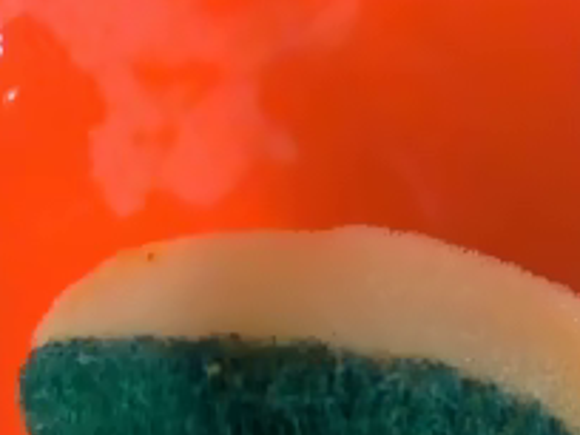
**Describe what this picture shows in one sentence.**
A close-up of a sponge with a pale layer and a rough dark green layer, against a shiny orange-red surface.

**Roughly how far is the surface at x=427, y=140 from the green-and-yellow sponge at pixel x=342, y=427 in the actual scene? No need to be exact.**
92 mm

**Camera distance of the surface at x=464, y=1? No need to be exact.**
151 mm

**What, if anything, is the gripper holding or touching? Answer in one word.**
Unclear

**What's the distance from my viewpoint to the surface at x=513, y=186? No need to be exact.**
156 mm

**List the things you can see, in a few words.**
A two-layer sponge, a glossy orange-red surface

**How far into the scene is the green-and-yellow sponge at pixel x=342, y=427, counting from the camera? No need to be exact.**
66 mm

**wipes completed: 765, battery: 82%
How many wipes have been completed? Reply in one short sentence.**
765 wipes have been completed.

